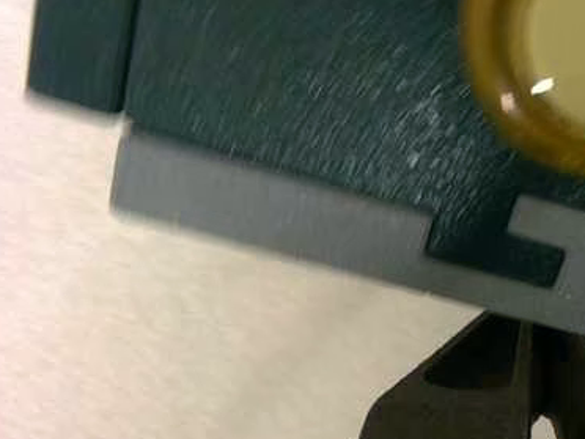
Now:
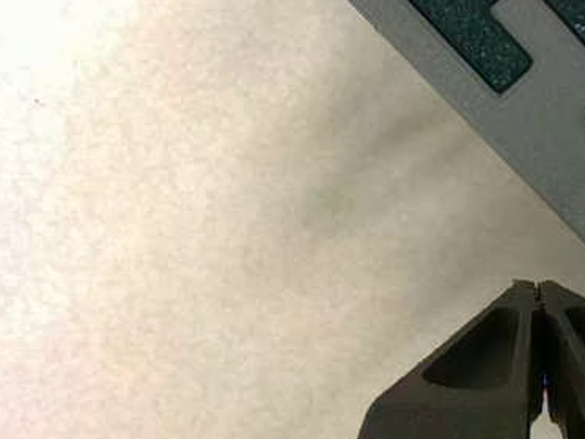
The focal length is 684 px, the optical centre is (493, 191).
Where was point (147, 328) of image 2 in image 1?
[4, 250]
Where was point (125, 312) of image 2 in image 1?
out of view
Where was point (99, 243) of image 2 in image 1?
out of view
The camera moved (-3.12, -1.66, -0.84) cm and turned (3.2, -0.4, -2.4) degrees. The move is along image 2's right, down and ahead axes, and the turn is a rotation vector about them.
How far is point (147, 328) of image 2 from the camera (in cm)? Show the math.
Match in image 1: (4, 250)
Lens distortion: too large to triangulate
Depth by eye ≈ 17.6 cm
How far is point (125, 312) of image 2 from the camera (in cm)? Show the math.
Match in image 1: out of view, so can't triangulate
Depth by eye ≈ 17.5 cm
